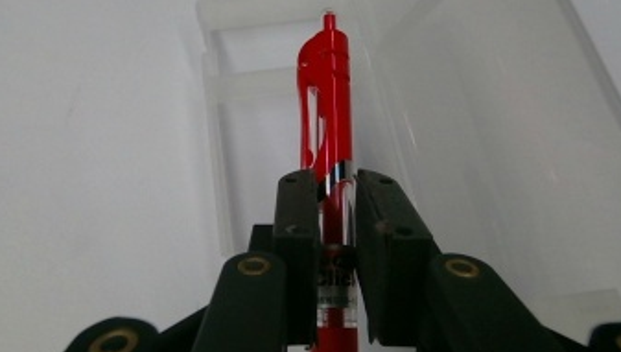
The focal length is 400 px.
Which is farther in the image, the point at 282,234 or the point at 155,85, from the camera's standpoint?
the point at 155,85

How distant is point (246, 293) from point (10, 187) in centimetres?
15.5

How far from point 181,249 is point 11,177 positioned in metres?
0.081

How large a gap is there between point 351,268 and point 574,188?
0.140 meters

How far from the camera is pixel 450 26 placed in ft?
0.677

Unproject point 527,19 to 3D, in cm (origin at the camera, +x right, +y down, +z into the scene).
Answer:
(11.3, -8.2, 21.2)

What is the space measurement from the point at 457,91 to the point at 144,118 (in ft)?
0.481

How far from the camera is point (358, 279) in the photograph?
88 millimetres

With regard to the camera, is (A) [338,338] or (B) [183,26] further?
(B) [183,26]

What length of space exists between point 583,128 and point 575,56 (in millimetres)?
41

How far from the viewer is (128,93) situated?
0.597 ft

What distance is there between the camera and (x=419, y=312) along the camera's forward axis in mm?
74

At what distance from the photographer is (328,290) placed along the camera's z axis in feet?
0.288

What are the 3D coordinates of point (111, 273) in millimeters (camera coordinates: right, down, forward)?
(-79, 39, 155)

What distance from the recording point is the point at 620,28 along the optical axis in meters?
0.213

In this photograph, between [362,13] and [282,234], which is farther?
[362,13]

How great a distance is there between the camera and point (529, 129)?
0.618ft

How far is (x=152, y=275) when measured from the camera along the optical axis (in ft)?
0.510

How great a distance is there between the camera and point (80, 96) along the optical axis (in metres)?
0.179

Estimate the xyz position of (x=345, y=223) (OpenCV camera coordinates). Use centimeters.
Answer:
(0.8, 1.1, 9.3)

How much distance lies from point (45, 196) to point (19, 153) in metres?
0.024

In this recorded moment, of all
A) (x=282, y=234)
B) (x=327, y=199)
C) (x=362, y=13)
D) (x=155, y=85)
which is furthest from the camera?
(x=362, y=13)

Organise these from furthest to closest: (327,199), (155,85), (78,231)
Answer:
(155,85), (78,231), (327,199)
